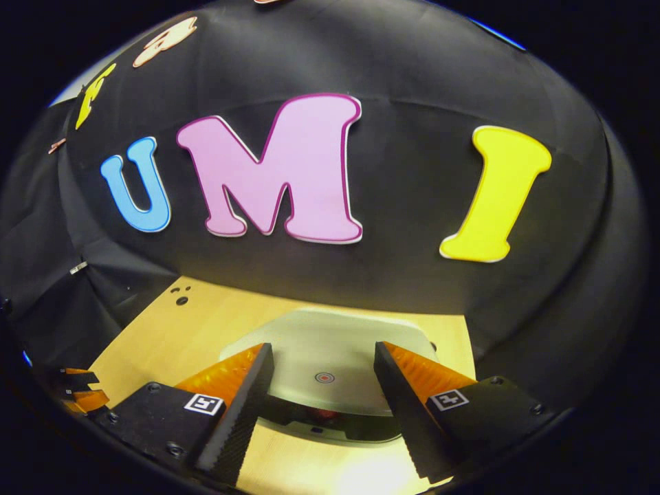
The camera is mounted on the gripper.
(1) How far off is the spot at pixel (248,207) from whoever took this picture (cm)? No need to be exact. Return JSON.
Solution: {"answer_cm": 41}
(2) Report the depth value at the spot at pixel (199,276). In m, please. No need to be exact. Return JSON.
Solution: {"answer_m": 0.70}
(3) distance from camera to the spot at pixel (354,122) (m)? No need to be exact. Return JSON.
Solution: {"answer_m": 0.27}
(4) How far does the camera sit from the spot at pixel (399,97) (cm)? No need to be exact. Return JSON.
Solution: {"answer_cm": 23}
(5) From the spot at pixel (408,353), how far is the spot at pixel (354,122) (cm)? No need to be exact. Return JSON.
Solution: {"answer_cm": 32}
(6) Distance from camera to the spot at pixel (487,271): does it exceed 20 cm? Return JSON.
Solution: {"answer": true}
